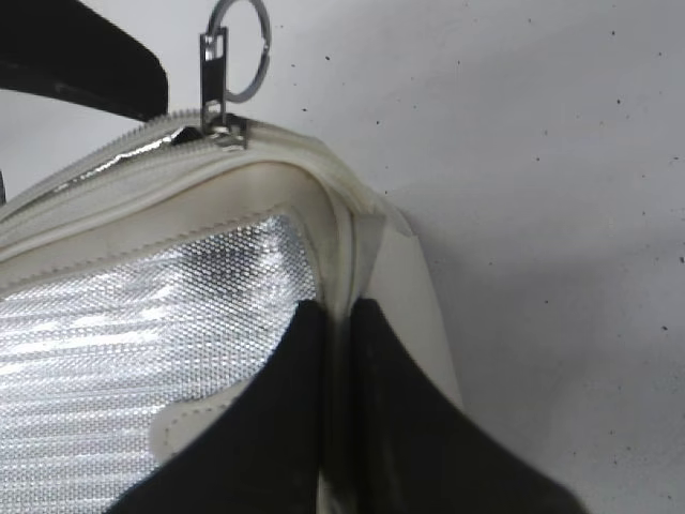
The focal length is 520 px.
Roughly how far is the spot at pixel column 658, row 269 from the spot at pixel column 422, row 135 in the actual scene?
Answer: 12 cm
Roughly how far is the spot at pixel column 255, row 46 from the spot at pixel column 382, row 166 in the actual scene?
Answer: 10 cm
Roughly how far is the spot at pixel column 466, row 471 from the spot at pixel column 328, row 94 in the actual scene?
Answer: 23 cm
Depth reading at the spot at pixel column 255, row 46?
Answer: 28 cm
